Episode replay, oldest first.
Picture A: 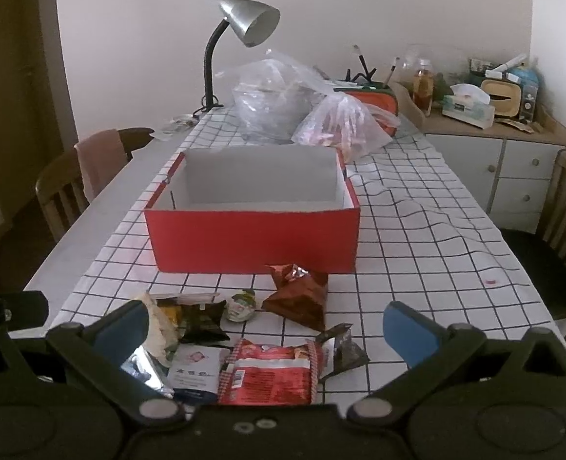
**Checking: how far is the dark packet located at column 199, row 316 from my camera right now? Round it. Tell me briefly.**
About 16 inches from the camera.

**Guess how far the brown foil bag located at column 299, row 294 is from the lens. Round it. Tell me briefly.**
Approximately 16 inches.

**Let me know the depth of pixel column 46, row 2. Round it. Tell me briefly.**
75 inches.

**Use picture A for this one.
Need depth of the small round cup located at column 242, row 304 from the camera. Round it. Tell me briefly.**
The depth is 17 inches.

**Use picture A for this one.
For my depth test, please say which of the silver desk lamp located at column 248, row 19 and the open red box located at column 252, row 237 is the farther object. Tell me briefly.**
My answer is the silver desk lamp.

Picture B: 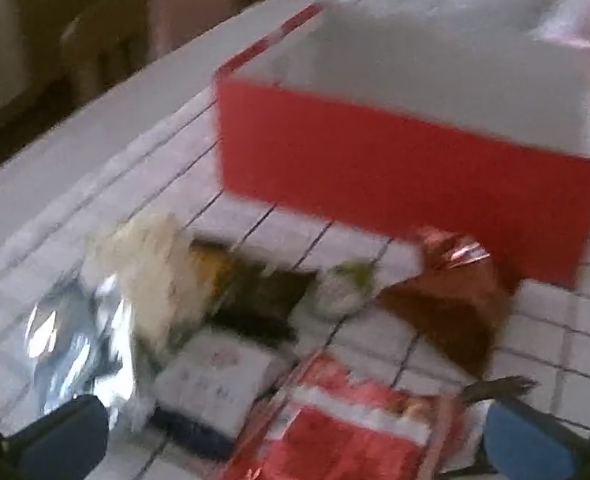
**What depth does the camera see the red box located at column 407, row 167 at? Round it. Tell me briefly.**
The camera is 15 inches from the red box located at column 407, row 167.

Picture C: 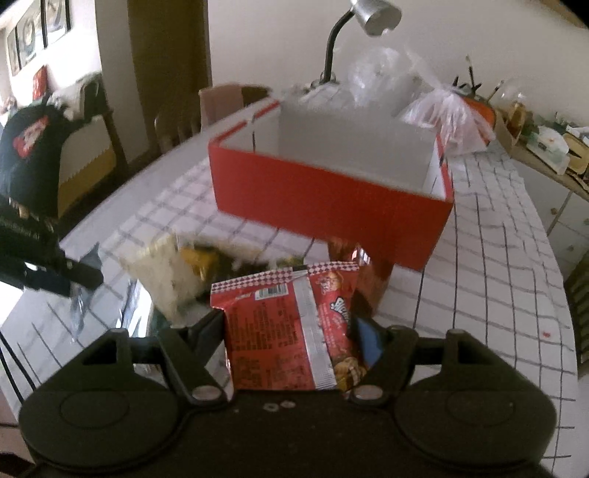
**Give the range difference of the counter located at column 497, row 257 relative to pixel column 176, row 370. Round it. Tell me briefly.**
The counter located at column 497, row 257 is 10 inches farther back.

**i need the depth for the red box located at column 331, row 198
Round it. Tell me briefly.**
About 11 inches from the camera.

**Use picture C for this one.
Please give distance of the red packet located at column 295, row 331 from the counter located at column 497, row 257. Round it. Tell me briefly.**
Just about 14 inches.

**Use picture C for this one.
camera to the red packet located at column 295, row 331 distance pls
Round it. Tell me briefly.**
It's 5 inches away.

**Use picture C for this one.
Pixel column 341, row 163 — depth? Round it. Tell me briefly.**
Looks like 18 inches.

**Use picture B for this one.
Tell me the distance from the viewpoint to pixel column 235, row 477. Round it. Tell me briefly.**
Around 11 inches.

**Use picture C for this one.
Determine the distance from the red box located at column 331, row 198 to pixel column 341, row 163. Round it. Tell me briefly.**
Best guess: 9 inches.

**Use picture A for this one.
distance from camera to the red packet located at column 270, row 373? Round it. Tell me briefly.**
Looks like 13 inches.

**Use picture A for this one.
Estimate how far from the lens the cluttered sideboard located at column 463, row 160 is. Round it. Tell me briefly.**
39 inches.

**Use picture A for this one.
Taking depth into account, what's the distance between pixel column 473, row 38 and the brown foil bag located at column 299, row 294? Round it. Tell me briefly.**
roughly 49 inches

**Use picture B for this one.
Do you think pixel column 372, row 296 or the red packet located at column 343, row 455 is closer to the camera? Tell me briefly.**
The red packet located at column 343, row 455 is closer to the camera.

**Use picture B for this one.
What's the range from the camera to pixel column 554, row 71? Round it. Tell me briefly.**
Pixel column 554, row 71 sits about 19 inches away.

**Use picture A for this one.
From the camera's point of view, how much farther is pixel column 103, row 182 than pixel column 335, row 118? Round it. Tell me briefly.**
My estimate is 8 inches.

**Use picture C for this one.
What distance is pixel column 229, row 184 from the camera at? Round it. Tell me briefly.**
I'd say 13 inches.

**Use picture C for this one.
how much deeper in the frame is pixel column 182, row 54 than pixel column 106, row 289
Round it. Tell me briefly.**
66 inches.

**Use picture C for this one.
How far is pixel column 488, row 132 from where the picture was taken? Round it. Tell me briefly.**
Estimated at 19 inches.

